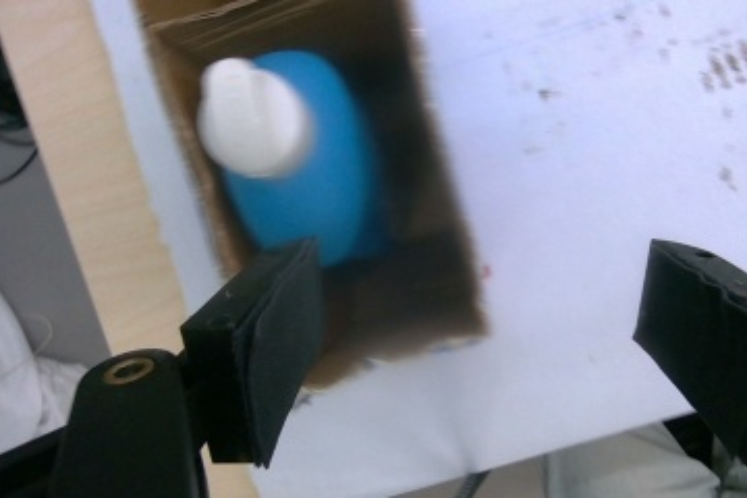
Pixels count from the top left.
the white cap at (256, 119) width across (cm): 3
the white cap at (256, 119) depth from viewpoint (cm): 14
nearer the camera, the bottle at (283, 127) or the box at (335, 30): bottle
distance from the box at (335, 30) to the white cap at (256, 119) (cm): 8
